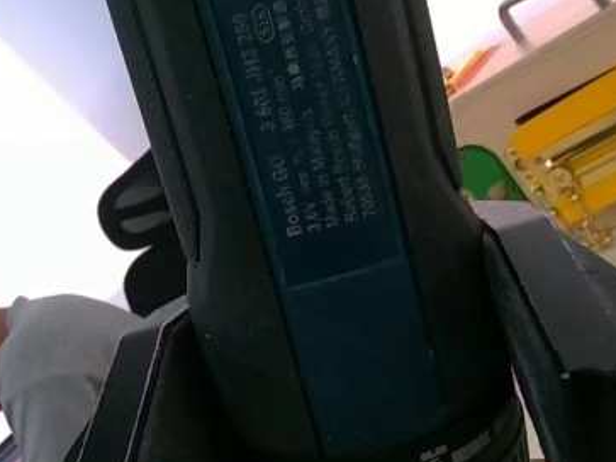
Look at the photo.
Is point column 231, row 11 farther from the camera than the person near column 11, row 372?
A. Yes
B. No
B. No

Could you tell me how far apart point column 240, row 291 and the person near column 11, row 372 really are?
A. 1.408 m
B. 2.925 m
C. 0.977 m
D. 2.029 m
C. 0.977 m

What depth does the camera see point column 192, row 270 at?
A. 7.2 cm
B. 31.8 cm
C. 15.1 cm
A. 7.2 cm

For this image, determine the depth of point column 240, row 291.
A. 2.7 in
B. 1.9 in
A. 2.7 in

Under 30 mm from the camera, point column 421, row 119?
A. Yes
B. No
B. No

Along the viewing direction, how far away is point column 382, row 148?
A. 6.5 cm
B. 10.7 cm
A. 6.5 cm

